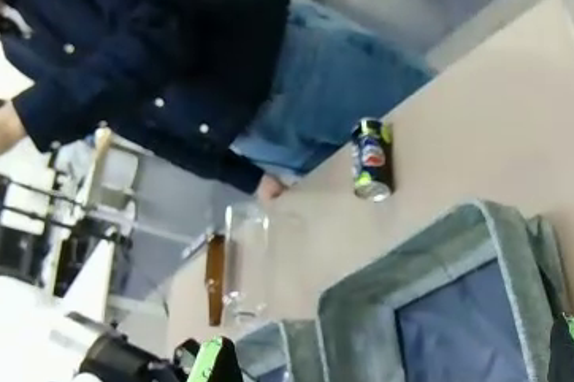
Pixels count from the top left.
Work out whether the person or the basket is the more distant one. the person
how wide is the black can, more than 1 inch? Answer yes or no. yes
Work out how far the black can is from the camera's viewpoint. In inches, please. 31.8 inches
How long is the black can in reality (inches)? 4.7 inches
